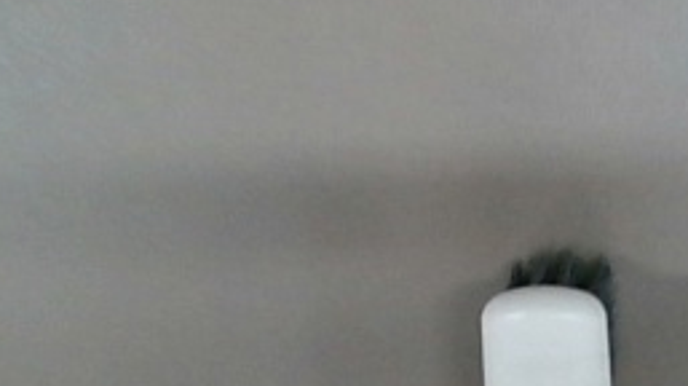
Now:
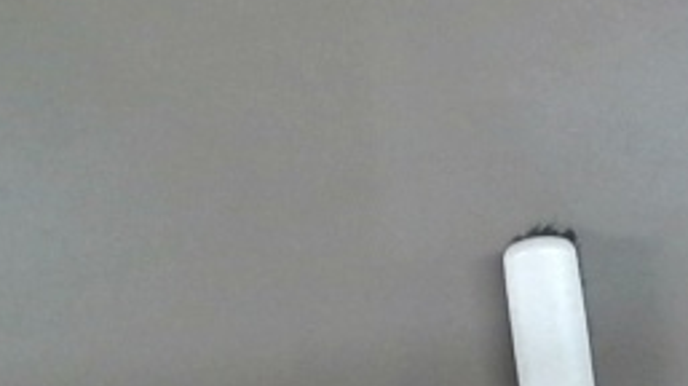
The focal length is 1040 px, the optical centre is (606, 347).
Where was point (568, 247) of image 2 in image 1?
[594, 313]
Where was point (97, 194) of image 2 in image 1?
out of view
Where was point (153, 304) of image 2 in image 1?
out of view
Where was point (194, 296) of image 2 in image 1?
[1, 306]
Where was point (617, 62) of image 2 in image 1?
out of view
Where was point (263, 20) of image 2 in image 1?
out of view
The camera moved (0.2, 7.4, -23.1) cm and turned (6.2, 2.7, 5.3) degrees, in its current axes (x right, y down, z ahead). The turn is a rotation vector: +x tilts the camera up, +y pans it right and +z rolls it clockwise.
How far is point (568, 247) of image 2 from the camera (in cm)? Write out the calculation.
Same point in image 1: (594, 313)
Lens distortion: small
Without the rotation = (594, 313) rotated by (-6.2, -2.7, -5.3) degrees = (547, 429)
Disparity in y = 429 - 247 = 182 px
Pixels from centre = 429 - 347 = 82 px
Depth = (focal length × move down - pixels from centre × move ahead) / disparity = (1040 × 7.4 - 82 × (-23.1)) / 182 = (7696 - (-1894.2)) / 182 = 9590.2 / 182 = 52.7 cm
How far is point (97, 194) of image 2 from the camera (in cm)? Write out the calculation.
Same point in image 1: out of view, so can't triangulate
Depth by eye ≈ 57.9 cm
